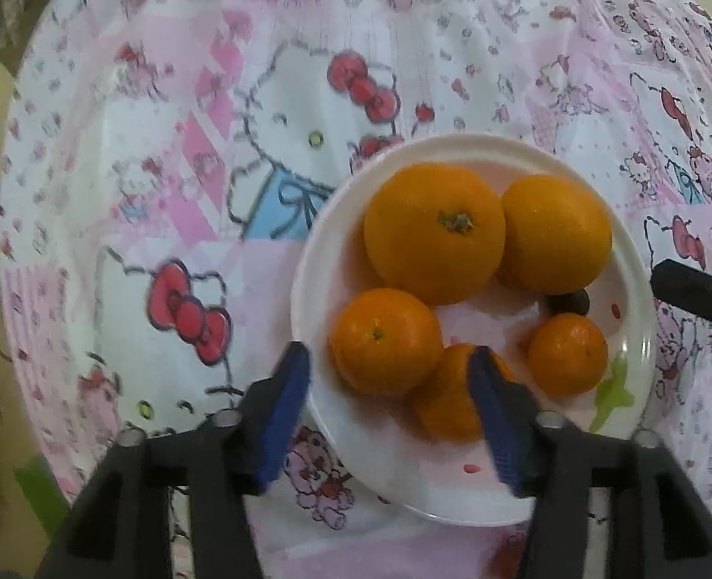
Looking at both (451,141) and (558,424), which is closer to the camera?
(558,424)

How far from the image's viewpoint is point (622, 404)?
0.140 m

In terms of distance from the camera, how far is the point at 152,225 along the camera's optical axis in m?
0.138

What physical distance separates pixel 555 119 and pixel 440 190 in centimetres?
14.2

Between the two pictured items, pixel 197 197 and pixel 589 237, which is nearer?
pixel 589 237

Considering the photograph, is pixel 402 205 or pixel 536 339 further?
pixel 536 339

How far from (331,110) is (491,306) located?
13.7 centimetres

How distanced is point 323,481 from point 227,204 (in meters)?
0.136

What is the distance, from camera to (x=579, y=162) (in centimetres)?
18.3

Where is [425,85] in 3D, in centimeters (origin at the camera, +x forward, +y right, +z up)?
(18.0, 4.0, 12.3)

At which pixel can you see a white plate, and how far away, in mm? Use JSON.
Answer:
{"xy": [324, 399], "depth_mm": 132}

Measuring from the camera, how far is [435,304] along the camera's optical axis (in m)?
0.142

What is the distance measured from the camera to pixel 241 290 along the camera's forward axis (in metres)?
0.149

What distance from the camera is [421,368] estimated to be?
12.8 cm

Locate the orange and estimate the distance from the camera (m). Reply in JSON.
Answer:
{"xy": [386, 340], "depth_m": 0.122}

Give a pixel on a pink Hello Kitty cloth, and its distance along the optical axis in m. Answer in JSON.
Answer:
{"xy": [173, 174], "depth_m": 0.148}

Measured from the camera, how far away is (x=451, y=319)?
166 millimetres

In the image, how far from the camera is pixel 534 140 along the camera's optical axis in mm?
180

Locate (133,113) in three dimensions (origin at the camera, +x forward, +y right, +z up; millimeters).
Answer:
(145, -127, 93)

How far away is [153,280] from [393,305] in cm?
10.2
